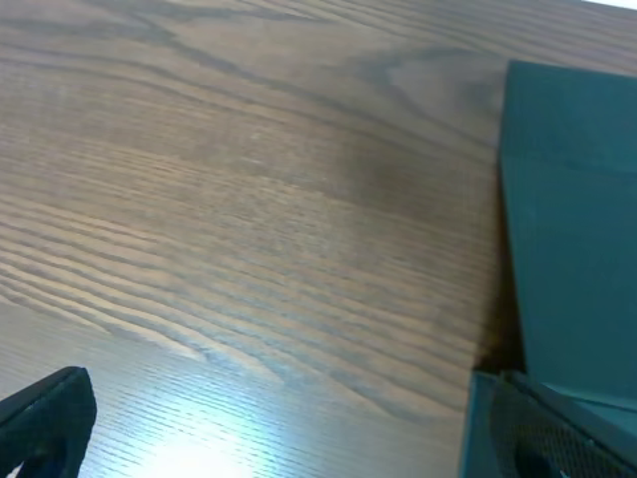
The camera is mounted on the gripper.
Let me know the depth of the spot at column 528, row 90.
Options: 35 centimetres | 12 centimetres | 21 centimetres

35 centimetres

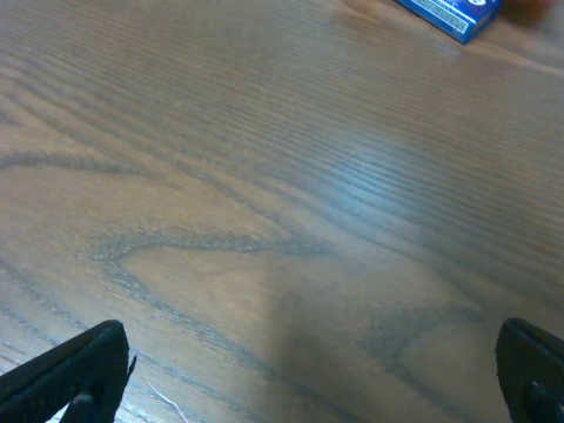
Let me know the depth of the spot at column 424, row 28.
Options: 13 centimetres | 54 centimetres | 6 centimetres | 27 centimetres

27 centimetres

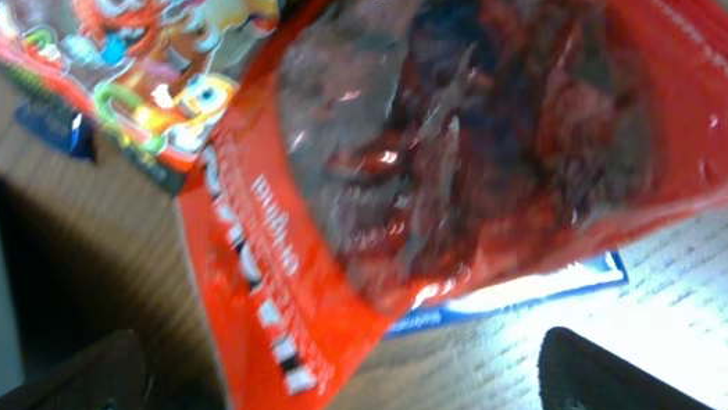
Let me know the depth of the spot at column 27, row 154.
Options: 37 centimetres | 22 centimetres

22 centimetres

